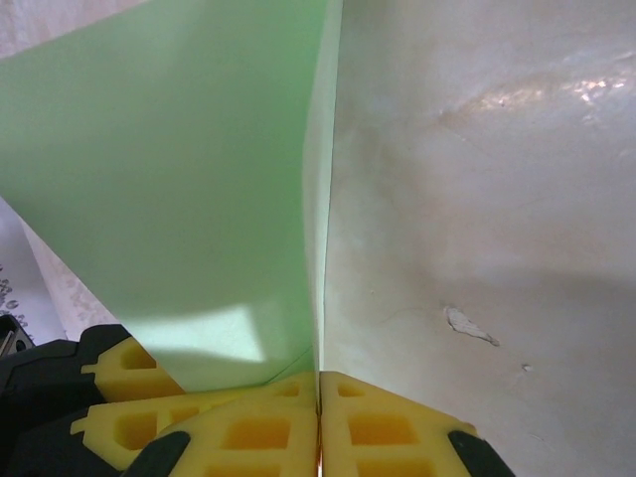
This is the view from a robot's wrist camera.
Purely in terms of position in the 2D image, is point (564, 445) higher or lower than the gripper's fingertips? lower
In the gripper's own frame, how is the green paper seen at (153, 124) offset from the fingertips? 0.031 metres left, 0.061 metres up, 0.005 metres forward
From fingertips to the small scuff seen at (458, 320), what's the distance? 0.036 metres
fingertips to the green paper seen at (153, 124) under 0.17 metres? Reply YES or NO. YES
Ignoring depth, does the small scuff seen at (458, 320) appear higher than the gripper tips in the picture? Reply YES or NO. YES
